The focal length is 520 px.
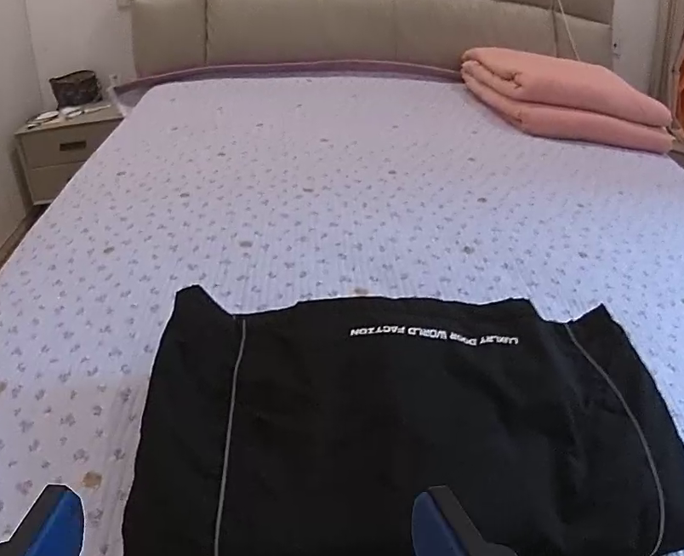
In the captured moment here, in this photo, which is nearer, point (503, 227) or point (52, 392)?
point (52, 392)

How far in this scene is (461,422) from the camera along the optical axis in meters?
0.482

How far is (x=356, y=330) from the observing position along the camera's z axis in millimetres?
560

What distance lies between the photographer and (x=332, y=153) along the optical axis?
47.85 inches

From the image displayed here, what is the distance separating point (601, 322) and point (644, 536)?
11.71 inches

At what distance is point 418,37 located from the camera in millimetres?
1932

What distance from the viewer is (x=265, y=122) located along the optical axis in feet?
4.602

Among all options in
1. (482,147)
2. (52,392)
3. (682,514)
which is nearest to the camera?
(682,514)

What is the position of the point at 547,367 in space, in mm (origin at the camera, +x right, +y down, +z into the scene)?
(223, 89, 528)

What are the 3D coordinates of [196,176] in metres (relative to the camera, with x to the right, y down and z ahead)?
(-0.303, -0.220, 1.070)

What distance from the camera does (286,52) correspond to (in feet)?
6.151

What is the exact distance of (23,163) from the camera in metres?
1.806

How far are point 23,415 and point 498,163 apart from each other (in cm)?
115.4

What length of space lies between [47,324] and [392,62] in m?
1.707

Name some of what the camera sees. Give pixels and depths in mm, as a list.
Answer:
- headboard (373, 0): 1856 mm
- bed (433, 213): 985 mm
- folded black garment (400, 444): 459 mm

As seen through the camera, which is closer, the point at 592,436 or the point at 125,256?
the point at 592,436

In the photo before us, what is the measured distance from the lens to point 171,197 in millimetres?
981

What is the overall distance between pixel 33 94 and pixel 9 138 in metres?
0.320
